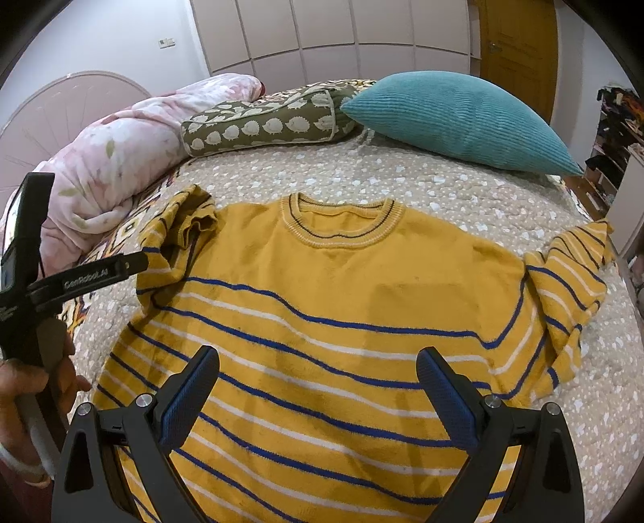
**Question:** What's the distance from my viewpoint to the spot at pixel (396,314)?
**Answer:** Approx. 19.2 centimetres

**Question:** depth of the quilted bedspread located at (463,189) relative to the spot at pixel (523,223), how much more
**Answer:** Approx. 4.9 centimetres

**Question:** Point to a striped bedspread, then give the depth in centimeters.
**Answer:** No striped bedspread visible

